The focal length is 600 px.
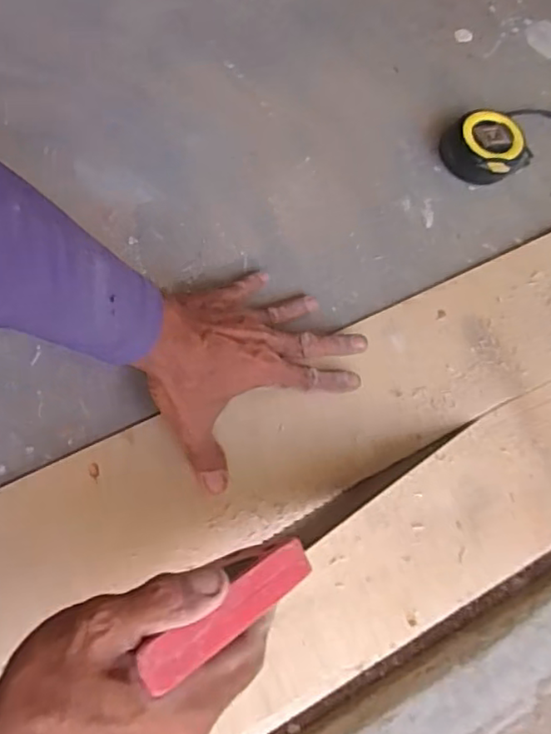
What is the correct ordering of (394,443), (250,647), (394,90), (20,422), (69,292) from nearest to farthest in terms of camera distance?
1. (69,292)
2. (250,647)
3. (20,422)
4. (394,443)
5. (394,90)

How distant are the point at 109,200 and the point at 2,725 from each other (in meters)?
0.394

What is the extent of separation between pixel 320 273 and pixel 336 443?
0.488 feet

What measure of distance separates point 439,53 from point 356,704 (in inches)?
24.28

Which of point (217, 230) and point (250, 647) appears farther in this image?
point (217, 230)

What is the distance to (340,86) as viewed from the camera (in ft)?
1.972

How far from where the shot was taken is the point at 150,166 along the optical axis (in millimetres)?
547

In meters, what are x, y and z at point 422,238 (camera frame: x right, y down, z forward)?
(0.136, -0.127, 0.583)

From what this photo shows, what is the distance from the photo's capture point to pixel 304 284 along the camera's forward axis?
0.548 m

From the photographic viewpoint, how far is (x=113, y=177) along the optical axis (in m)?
0.536

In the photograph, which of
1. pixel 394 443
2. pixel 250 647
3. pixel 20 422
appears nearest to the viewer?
pixel 250 647

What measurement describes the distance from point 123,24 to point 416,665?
65.0 centimetres

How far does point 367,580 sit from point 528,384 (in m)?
0.213

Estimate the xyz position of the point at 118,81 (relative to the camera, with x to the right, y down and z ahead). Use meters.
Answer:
(-0.160, -0.296, 0.560)

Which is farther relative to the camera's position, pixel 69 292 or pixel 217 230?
pixel 217 230

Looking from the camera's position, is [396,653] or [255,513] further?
[396,653]

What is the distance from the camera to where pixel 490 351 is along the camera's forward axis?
1.835 feet

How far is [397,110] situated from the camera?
60.7cm

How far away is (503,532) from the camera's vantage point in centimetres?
53.4

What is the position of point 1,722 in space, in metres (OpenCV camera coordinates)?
(-0.125, 0.155, 0.290)

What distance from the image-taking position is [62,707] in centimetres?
29.2

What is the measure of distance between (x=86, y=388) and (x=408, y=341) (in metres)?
0.277

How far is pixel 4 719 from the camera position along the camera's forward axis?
290 millimetres
